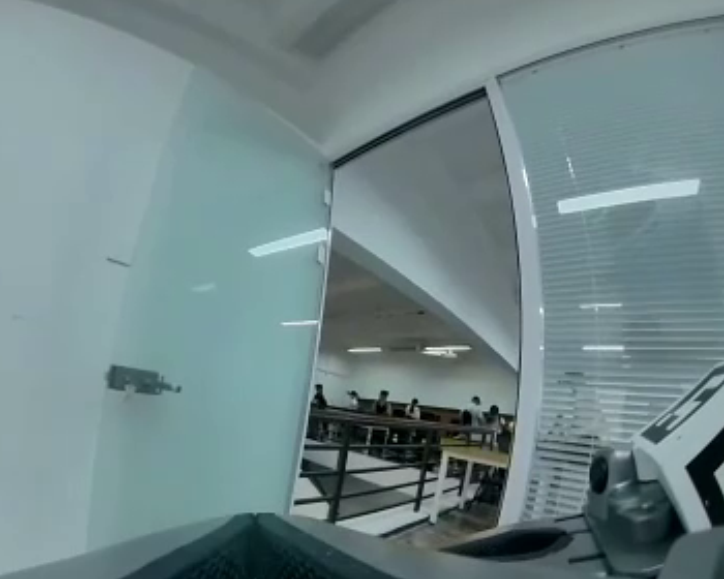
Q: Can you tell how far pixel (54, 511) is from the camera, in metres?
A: Looks like 0.56 meters.
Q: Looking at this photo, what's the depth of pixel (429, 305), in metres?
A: 3.68 meters or so.
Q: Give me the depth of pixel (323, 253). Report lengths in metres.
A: I'd estimate 1.81 meters.
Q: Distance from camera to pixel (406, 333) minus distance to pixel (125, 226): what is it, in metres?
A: Pixel (406, 333) is farther by 4.60 meters.
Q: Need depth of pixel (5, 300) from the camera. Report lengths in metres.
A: About 0.62 meters from the camera.
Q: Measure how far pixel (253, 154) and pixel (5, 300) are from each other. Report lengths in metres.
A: Around 1.30 meters, point to point.
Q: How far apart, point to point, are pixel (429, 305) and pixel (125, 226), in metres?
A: They're about 3.16 meters apart.
